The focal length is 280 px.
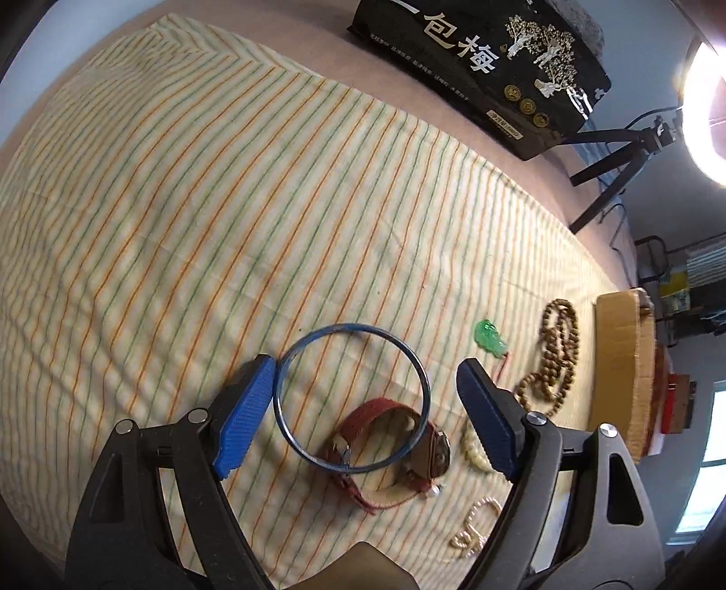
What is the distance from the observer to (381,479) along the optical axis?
0.125 m

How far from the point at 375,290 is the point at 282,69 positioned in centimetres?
16.3

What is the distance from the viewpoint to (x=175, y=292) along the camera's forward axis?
0.339 ft

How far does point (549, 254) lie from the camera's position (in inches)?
8.74

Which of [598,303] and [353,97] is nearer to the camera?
[353,97]

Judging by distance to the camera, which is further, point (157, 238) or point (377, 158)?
point (377, 158)

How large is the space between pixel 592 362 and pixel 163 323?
1.267ft

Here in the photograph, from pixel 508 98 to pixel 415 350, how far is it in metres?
0.239

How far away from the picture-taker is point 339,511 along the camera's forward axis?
0.369 ft

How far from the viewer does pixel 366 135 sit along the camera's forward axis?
6.34 inches

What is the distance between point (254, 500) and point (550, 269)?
282 mm

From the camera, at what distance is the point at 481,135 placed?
0.224 meters

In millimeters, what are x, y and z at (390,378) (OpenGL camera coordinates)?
(14, -47, -138)

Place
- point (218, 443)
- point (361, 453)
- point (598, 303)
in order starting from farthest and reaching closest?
point (598, 303)
point (361, 453)
point (218, 443)

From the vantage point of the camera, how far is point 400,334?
0.473 ft

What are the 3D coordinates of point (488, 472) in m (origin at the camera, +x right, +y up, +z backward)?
(0.090, -0.133, -0.153)

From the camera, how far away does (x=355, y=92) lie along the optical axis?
0.536ft

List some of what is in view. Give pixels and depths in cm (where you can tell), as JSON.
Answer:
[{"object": "striped cloth", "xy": [190, 195], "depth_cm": 11.1}, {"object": "blue bangle", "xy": [351, 398]}, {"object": "green pendant", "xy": [488, 337], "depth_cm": 17.0}, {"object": "red-strapped watch", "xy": [389, 447], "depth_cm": 13.0}, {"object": "brown bead strand", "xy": [551, 358]}]
